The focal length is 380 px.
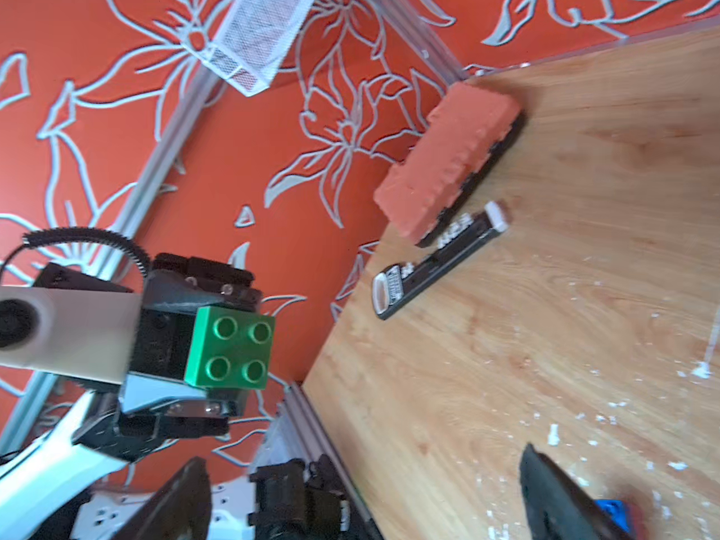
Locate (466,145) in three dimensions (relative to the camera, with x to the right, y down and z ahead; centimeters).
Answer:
(17.4, -19.0, 61.1)

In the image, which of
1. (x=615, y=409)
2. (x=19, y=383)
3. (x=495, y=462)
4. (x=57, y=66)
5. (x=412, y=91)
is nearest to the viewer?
(x=615, y=409)

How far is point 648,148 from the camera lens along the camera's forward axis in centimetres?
43.4

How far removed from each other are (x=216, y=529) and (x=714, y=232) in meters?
0.620

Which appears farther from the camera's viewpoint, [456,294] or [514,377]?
[456,294]

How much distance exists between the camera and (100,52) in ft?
1.847

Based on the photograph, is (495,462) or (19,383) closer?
(495,462)

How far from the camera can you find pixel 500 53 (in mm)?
714

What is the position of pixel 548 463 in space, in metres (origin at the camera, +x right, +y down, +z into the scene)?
(0.043, 0.041, 0.087)

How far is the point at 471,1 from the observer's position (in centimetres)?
64.6

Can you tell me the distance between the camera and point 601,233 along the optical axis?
438 millimetres

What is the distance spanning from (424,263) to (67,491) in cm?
52.0

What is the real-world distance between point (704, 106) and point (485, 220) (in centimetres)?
27.0

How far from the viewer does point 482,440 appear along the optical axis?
17.72 inches

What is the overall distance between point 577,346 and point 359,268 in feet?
1.681

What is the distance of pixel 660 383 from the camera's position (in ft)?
1.114

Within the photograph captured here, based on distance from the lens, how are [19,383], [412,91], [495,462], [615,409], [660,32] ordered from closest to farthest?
1. [615,409]
2. [495,462]
3. [660,32]
4. [19,383]
5. [412,91]

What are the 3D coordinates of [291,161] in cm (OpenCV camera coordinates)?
(-13.2, -19.8, 73.5)

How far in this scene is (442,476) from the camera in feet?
1.548

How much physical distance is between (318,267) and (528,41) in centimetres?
55.7

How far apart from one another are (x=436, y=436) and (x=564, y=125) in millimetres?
452

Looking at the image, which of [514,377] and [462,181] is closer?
[514,377]

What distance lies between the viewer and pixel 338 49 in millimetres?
725
